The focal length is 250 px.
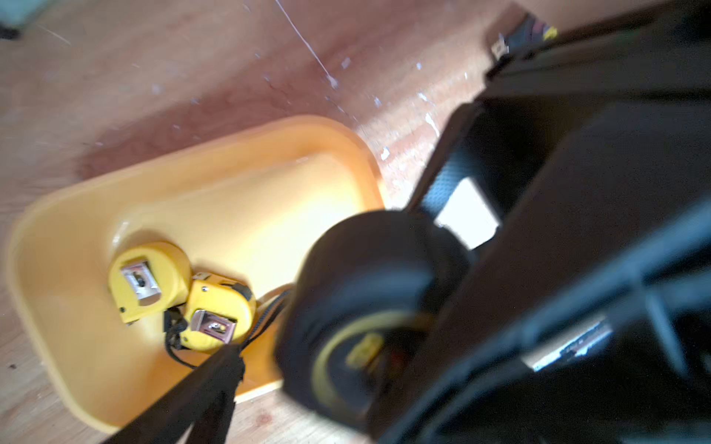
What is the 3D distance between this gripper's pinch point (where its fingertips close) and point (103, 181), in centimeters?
19.4

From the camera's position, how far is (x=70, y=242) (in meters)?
0.183

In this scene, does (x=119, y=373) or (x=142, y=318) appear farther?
(x=142, y=318)

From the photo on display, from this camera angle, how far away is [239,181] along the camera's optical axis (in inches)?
8.93

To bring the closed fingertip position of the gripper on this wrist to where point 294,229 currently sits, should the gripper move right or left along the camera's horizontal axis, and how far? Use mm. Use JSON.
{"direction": "left", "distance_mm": 60}

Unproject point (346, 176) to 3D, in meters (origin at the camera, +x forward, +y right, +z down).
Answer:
(0.236, -0.010, -0.036)

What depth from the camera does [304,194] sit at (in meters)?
0.234

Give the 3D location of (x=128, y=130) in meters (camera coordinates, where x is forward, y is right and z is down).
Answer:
(0.215, -0.198, -0.071)

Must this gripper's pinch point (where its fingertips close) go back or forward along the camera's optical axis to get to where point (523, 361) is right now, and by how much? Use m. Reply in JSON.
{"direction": "back", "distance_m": 0.046}

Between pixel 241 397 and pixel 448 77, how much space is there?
0.305 m

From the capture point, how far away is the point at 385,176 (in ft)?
0.789

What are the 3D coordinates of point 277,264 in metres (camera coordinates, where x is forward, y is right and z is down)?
(0.236, -0.076, 0.042)

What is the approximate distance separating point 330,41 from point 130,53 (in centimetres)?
17.0

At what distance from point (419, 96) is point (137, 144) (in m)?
0.256

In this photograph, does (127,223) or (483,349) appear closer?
(483,349)

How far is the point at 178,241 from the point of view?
0.225 m

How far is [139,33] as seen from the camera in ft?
0.688

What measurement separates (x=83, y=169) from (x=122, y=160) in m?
0.033

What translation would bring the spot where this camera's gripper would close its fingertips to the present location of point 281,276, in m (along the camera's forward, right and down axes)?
(0.142, -0.073, 0.003)

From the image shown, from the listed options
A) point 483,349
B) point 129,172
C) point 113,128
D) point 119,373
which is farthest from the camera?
point 113,128

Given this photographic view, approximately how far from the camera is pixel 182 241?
0.739 feet

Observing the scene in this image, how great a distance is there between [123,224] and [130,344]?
0.096 metres

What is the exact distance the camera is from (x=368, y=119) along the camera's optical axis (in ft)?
0.769

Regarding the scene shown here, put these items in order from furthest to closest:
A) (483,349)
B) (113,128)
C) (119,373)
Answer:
1. (113,128)
2. (119,373)
3. (483,349)

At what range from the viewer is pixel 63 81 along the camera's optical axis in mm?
207

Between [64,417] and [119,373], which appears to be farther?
[64,417]

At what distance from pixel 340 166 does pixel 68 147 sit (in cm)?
23.2
